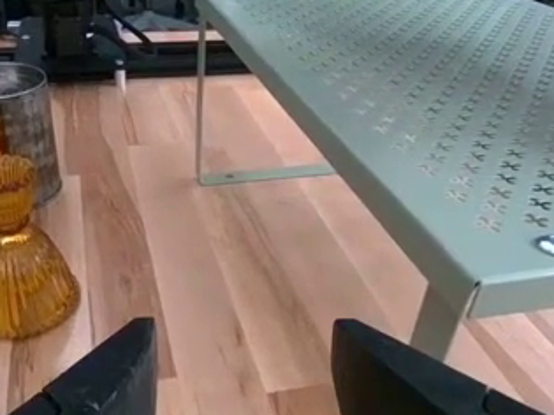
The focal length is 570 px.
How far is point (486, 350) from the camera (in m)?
0.33
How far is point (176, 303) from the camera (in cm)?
35.8
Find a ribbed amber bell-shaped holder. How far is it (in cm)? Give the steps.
Position in the image: (23, 291)
Opposite edges: (19, 157), (21, 338)
Size in pixels = √((21 − 19)² + (338 − 157)²) = 181 px
True size ≈ 10.2 cm
Depth = focal length × true size / size in pixels = 570 × 10.2 / 181 = 32.1 cm
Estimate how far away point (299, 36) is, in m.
0.31
